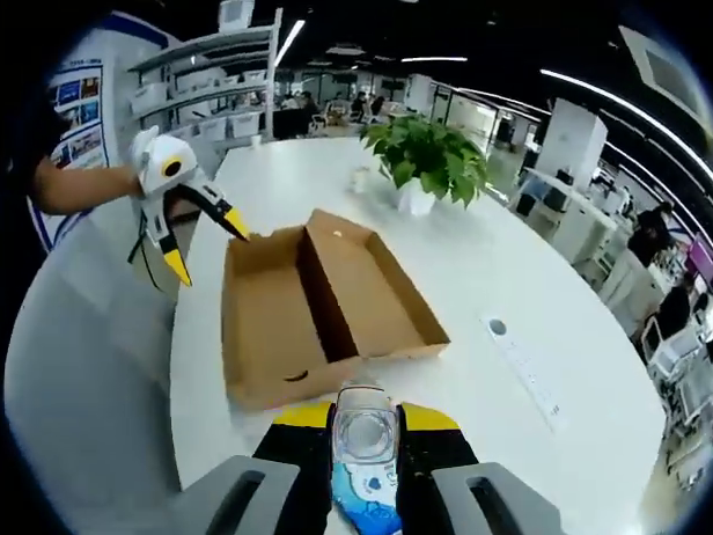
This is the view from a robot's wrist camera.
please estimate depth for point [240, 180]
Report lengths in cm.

87.0 cm

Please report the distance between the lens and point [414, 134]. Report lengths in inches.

20.4 in

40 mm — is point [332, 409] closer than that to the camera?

No

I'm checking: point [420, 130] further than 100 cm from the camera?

No

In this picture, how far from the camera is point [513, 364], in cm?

35.6 cm

